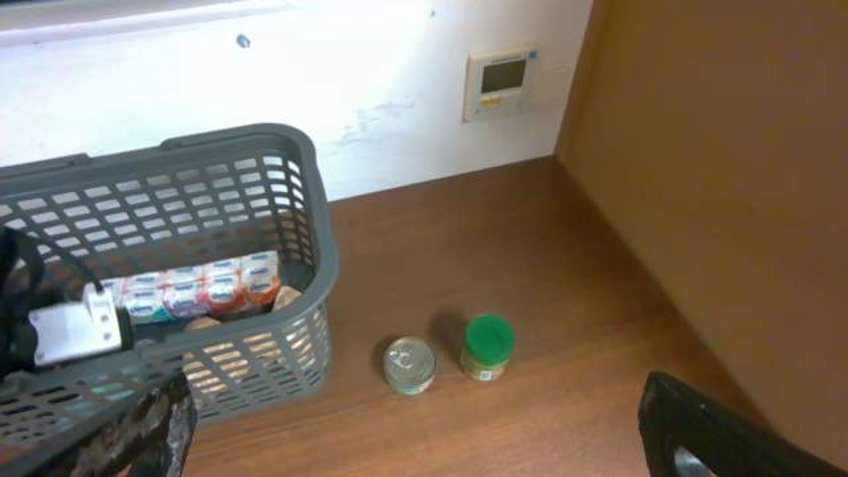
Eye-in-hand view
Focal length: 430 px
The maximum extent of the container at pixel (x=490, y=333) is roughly 9.6 centimeters.
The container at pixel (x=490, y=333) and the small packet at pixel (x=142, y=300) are 48.6 centimeters apart.
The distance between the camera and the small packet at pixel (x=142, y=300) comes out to 59.6 centimeters.
